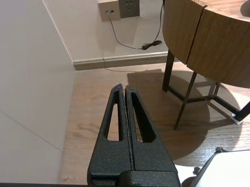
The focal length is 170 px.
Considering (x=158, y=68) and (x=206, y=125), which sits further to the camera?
(x=158, y=68)

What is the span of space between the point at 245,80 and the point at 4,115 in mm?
612

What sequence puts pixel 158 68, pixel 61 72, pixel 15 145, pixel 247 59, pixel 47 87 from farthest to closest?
pixel 158 68 > pixel 61 72 > pixel 47 87 > pixel 15 145 > pixel 247 59

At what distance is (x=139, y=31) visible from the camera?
892 mm

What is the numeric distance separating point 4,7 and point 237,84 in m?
0.678

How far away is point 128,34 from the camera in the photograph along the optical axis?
0.903m

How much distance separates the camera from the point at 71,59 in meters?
1.046

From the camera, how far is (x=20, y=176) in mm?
498

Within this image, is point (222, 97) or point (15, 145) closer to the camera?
point (15, 145)

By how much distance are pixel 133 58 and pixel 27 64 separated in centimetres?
62.3

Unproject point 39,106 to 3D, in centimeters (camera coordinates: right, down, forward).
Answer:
(-33.6, 5.2, 63.3)

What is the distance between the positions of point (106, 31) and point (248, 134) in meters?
0.828

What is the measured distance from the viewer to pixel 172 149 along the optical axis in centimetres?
78.2

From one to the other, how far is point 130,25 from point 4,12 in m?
0.551

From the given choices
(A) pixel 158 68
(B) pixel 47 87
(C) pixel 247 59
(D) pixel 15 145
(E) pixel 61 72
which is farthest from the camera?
(A) pixel 158 68

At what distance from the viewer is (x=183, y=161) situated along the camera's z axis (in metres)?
0.746

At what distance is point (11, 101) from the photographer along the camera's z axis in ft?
1.588

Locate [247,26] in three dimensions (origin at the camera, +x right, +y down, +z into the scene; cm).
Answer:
(19.3, -10.7, 28.6)

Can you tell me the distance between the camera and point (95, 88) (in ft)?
3.386

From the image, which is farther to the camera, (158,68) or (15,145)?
(158,68)

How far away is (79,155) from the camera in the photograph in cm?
80.7

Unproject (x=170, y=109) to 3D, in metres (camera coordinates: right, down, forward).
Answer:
(0.233, 0.081, 0.906)

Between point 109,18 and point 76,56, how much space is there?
1.118 feet
